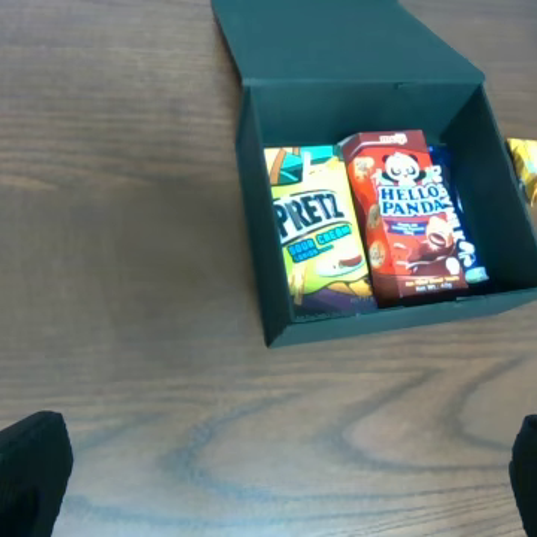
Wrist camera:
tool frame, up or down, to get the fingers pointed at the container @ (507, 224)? down
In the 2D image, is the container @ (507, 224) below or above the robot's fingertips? above
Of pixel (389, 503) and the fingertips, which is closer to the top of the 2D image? the fingertips
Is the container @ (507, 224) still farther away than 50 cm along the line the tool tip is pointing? nope
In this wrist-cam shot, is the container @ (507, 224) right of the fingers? yep
